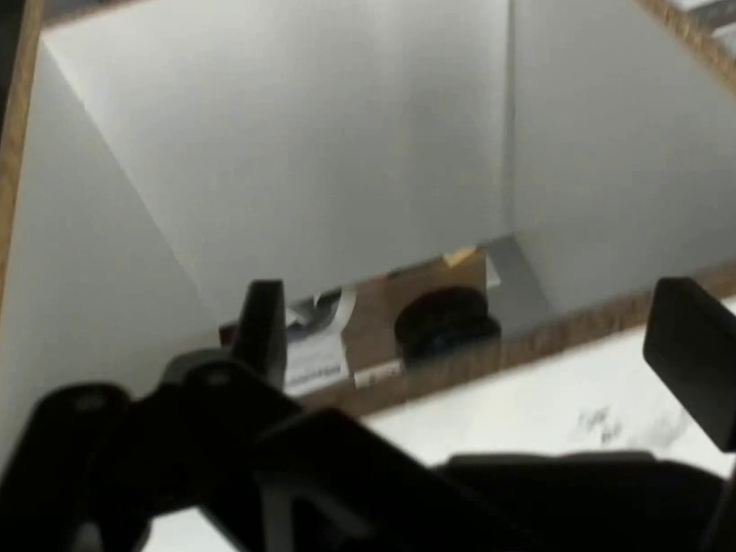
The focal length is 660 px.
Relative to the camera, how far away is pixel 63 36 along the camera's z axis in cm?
39.9

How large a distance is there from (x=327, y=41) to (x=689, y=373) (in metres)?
0.35

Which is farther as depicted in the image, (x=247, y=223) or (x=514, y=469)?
(x=247, y=223)

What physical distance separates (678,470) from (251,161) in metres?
0.42

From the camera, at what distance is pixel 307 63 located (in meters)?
0.44

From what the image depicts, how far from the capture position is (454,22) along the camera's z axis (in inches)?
17.32

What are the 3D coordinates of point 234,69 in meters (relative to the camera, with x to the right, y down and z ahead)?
(-0.087, -0.134, 0.431)

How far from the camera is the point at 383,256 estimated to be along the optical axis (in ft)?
1.82

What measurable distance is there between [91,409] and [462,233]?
47.4 centimetres

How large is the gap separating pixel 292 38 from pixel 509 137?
0.589 ft

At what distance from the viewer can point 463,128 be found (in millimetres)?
492

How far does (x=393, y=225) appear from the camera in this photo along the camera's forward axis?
1.759ft

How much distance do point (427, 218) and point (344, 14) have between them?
178 mm

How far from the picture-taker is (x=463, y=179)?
521 mm

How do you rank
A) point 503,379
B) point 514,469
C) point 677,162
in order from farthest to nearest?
point 677,162, point 503,379, point 514,469

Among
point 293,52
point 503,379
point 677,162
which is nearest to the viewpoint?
point 503,379

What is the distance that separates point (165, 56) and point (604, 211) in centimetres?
28.5

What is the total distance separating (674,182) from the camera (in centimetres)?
30.9

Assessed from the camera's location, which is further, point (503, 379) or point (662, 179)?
point (662, 179)

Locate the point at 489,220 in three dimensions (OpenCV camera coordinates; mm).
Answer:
(101, -46, 552)

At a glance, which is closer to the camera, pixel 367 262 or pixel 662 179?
pixel 662 179

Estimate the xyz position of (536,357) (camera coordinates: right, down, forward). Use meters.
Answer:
(0.052, 0.025, 0.203)

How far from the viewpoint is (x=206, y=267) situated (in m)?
0.53
